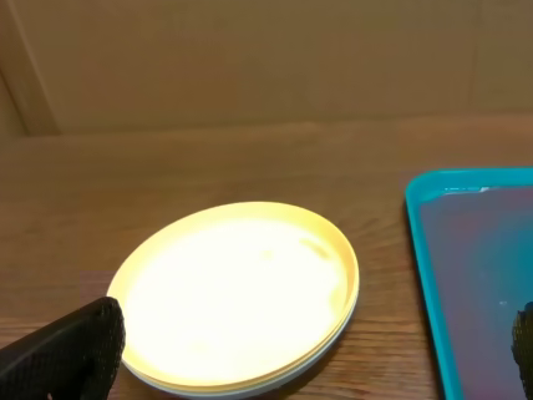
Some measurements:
Query: If the hand keeps moving straight where it points, how far until the fingertips are level with the plates @ (319,349)?
Result: Approximately 107 millimeters.
Query: Tool frame: the plates @ (319,349)'s up/down offset from the tool axis?
Result: Looks like 134 millimeters down.
